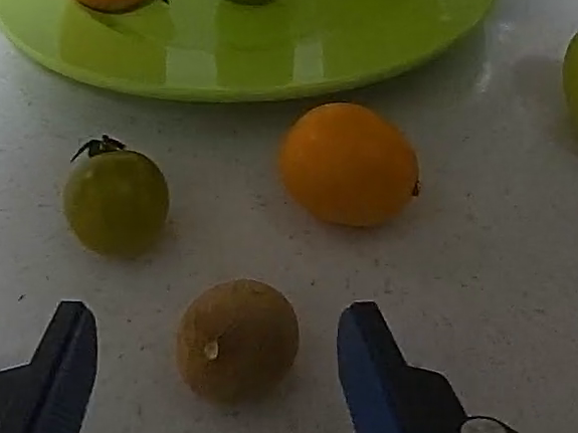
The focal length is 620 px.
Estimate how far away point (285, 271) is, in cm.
16.0
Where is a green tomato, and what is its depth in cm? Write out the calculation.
Location: (114, 199)
Edges: (99, 253), (131, 151)
Size in the image = √((131 - 99)² + (253 - 151)²) = 107 px
Physical size ≈ 2.8 cm
Distance from the camera = focal length · physical size / size in the image = 620 · 2.8 / 107 = 16.2 cm
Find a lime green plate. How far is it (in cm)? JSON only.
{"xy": [349, 22], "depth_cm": 21.9}
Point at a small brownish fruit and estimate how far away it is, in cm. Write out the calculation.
Location: (236, 331)
Edges: (237, 279), (237, 402)
Size in the image = 402 - 279 = 123 px
Physical size ≈ 2.7 cm
Distance from the camera = focal length · physical size / size in the image = 620 · 2.7 / 123 = 13.6 cm
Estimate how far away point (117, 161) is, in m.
0.158
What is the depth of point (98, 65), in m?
0.194
